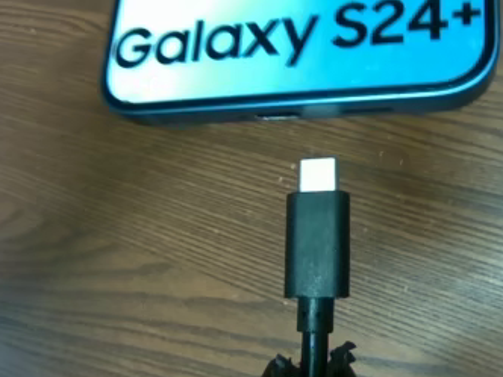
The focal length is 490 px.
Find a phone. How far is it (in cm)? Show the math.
Location: (278, 28)
Endpoints: (111, 30), (499, 30)
Size in pixels = 499 - 111 = 388 px
True size ~ 7.3 cm
Depth = focal length * true size / size in pixels = 490 * 7.3 / 388 = 9.2 cm
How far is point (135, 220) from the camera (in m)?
0.327
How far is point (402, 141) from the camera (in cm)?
27.8
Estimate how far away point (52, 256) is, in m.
0.345
